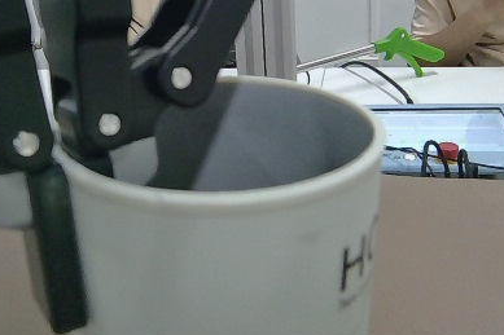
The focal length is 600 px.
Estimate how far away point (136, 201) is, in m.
0.119
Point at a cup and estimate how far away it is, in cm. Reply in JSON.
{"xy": [227, 241], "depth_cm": 11.9}
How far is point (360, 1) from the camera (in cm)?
247.7
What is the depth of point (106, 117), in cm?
13.0
